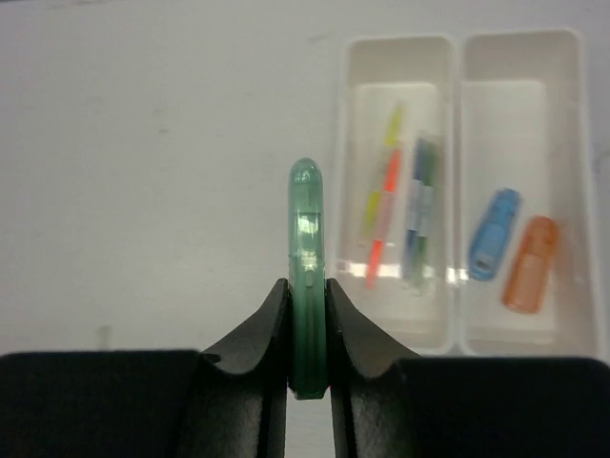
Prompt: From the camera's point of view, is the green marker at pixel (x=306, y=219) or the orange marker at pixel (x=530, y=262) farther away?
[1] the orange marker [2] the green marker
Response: 1

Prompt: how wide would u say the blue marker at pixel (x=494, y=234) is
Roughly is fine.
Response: 1 inch

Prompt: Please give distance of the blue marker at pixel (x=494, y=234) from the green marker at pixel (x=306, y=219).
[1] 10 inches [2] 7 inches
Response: 1

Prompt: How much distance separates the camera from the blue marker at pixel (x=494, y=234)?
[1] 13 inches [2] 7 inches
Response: 1

